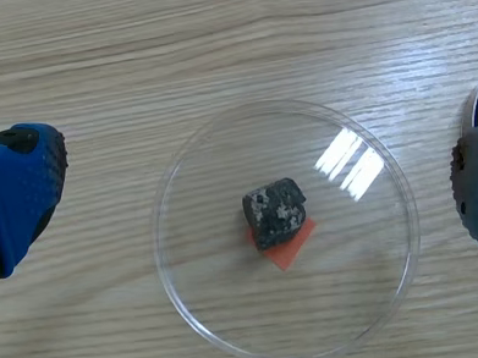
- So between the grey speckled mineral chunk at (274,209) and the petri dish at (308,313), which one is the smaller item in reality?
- The grey speckled mineral chunk
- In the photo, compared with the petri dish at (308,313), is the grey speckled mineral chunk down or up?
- Up
